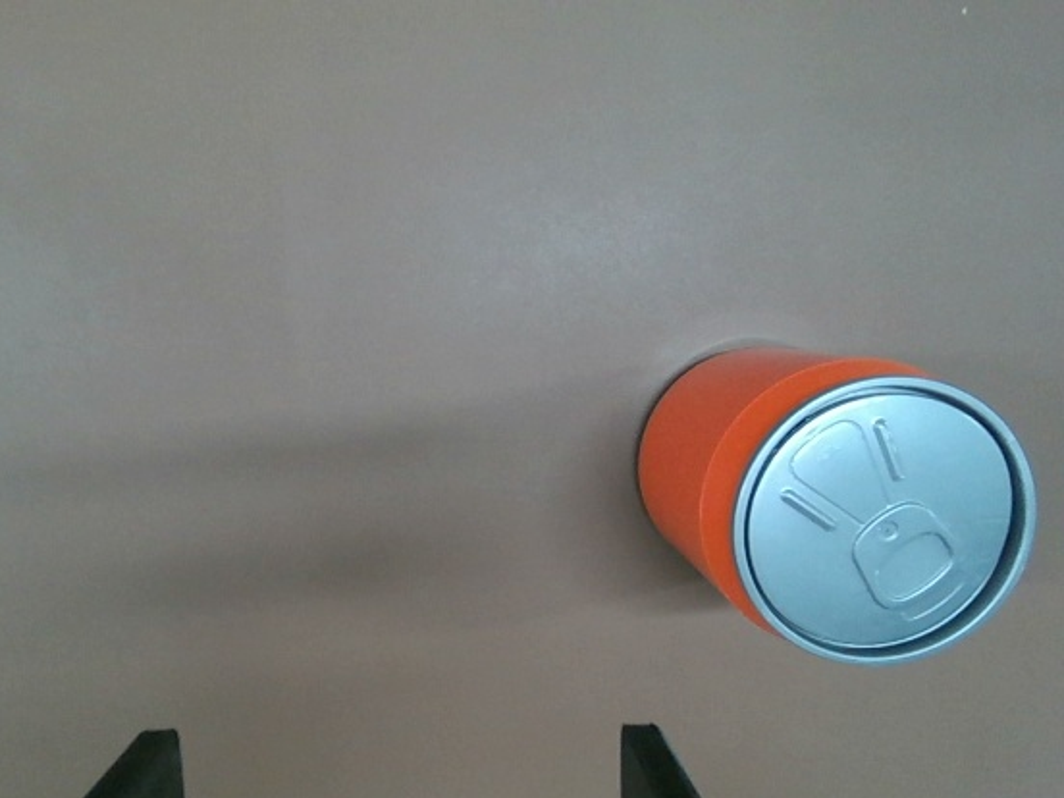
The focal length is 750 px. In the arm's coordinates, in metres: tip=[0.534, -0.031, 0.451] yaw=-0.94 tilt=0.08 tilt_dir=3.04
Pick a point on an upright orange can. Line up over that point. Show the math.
Upright orange can: pixel (833, 513)
Spot straight below the gripper: (462, 441)
Offset right in the image ≈ 0.210 m
Offset up in the image ≈ -0.012 m
Image right, in the arm's axes = (cos(yaw), sin(yaw)) = (cos(-0.94), sin(-0.94)) = (0.590, -0.808)
Image up, in the arm's axes = (-sin(yaw), cos(yaw)) = (0.808, 0.590)
Move = offset right × image right + offset up × image up = 0.210 × (0.590, -0.808) + (-0.012) × (0.808, 0.590) = (0.114, -0.177) m
New position = tip + move = (0.534, -0.031) + (0.114, -0.177) = (0.648, -0.208) m
Length of the move = √(0.114² + (-0.177)²) = 0.211 m
Lined up to begin with (within 0.02 m)? 0.211 ≥ 0.02, so no
